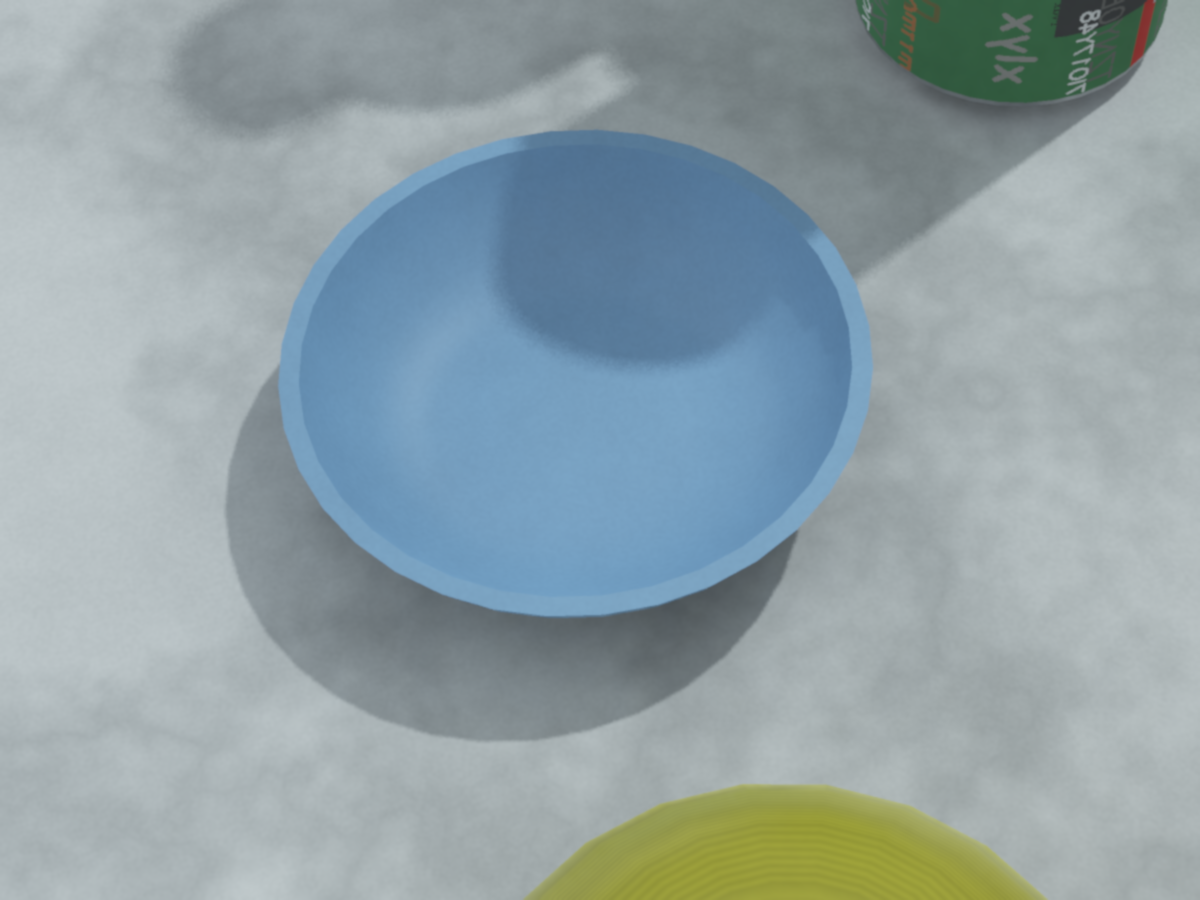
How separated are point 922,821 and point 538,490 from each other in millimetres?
106

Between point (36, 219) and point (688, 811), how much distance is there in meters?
0.181

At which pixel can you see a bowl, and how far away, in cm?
[575,373], 35.0 cm

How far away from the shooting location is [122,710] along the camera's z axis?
32.6cm

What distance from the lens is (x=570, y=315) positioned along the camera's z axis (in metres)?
0.356

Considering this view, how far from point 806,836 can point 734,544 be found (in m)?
0.087

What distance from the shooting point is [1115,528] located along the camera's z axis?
336mm

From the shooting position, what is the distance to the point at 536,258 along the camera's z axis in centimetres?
35.9

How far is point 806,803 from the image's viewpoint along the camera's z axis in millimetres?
247

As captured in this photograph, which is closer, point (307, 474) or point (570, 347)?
point (307, 474)

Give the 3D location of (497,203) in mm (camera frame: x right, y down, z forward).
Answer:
(-16, -39, 357)

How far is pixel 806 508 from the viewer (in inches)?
12.45

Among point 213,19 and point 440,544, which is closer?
point 440,544

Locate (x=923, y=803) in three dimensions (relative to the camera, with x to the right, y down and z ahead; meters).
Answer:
(0.045, 0.049, 0.313)

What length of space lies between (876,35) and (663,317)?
0.067 meters

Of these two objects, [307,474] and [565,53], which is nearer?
[307,474]

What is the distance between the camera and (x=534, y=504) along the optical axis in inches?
13.29

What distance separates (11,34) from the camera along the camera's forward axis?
39.9 cm
